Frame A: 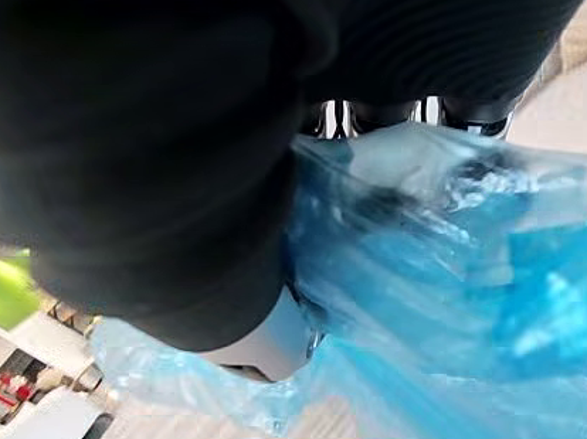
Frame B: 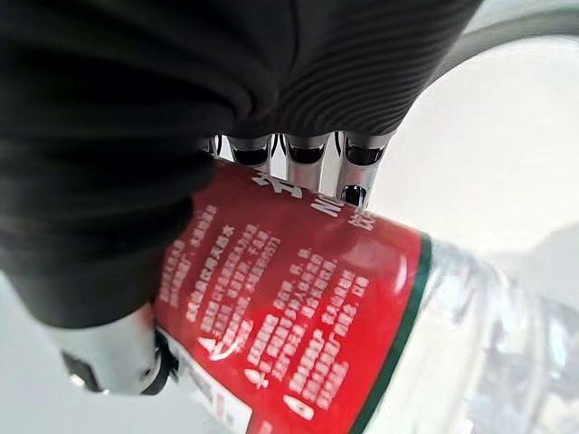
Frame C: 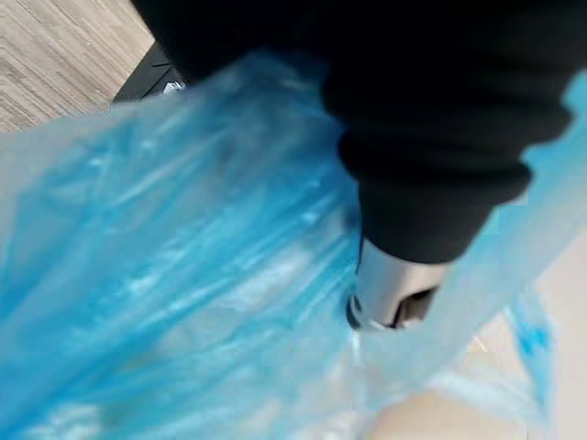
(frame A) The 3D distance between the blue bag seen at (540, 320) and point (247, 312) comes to 87mm.
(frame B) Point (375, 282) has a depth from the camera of 73mm.
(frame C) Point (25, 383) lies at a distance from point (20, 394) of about 10mm.
